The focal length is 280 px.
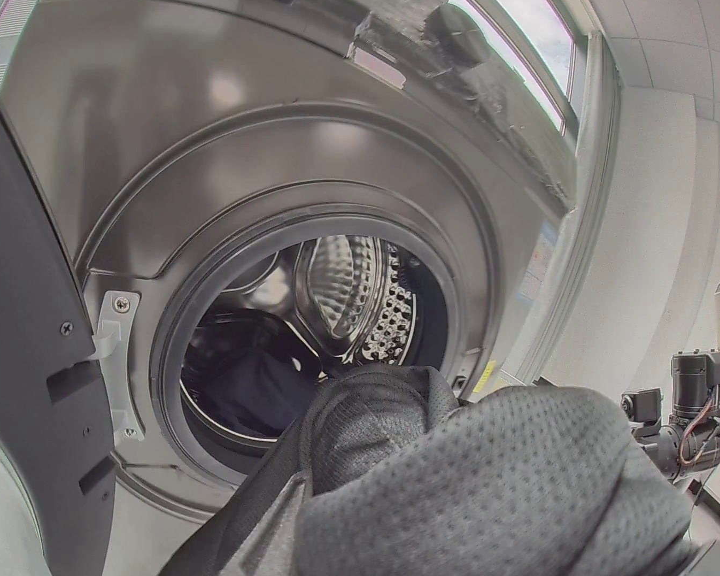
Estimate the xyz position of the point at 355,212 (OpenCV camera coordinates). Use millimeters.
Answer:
(-3, -56, 206)

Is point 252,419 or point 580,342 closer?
point 252,419

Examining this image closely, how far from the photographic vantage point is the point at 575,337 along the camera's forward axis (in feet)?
6.282

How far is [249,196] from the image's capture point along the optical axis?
170mm

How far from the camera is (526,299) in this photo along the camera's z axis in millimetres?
370

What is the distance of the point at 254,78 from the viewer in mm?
140

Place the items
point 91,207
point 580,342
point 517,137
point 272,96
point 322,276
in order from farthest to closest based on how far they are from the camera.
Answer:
point 580,342 > point 322,276 > point 517,137 > point 272,96 > point 91,207

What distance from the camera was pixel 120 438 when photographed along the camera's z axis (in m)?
0.154

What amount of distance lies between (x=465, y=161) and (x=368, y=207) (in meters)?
0.105

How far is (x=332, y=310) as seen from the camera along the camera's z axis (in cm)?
57.0

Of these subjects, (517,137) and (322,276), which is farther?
(322,276)

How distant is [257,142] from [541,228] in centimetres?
34.6

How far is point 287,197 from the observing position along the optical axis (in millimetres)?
182

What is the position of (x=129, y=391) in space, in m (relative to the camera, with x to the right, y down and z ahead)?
(-0.171, 0.072, 0.154)

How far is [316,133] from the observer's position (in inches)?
6.98

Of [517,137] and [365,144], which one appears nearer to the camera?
[365,144]

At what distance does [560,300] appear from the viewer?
5.686 feet

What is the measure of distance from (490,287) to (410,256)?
0.121 metres

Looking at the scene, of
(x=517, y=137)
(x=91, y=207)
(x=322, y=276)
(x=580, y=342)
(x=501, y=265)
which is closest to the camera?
(x=91, y=207)

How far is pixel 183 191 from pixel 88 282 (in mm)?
84

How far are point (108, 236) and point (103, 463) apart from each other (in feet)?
0.492

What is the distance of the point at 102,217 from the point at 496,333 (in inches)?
16.55

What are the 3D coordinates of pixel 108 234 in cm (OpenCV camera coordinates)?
(-14.8, -3.8, 12.7)
